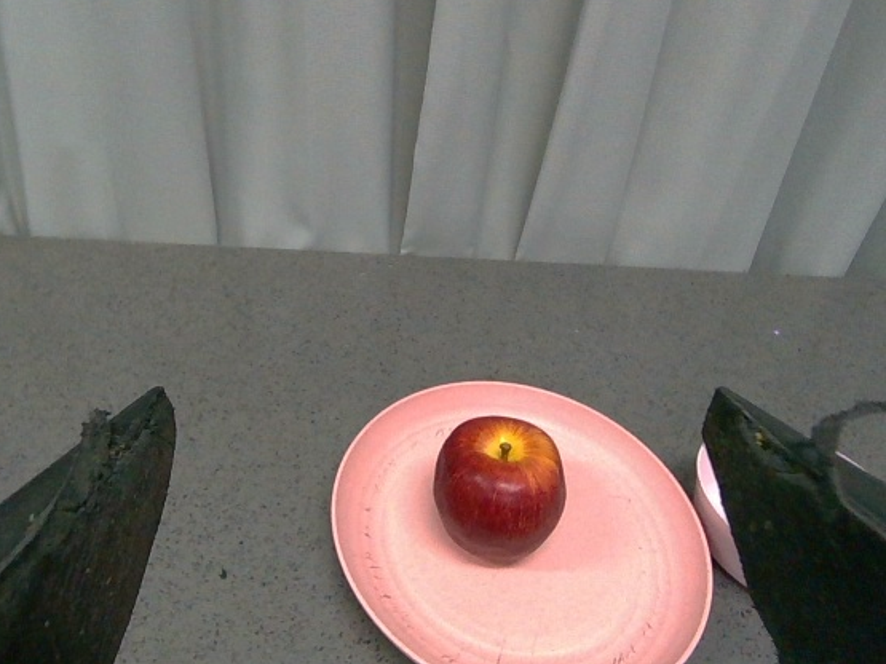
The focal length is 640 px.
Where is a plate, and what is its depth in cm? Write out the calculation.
Pixel: (615, 589)
Edges: (332, 523), (698, 523)
Span in pixels = 698 - 332 = 366 px
True span ≈ 22.5 cm
Depth = focal length * true span / span in pixels = 640 * 22.5 / 366 = 39.3 cm
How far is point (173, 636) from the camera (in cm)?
34.6
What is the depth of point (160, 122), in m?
0.626
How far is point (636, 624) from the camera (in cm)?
35.7
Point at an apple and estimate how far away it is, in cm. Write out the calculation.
Pixel: (497, 486)
Edges: (487, 560), (511, 418)
Span in pixels = sqrt((511 - 487)^2 + (560 - 418)^2) = 144 px
True span ≈ 8.2 cm
Depth = focal length * true span / span in pixels = 640 * 8.2 / 144 = 36.4 cm
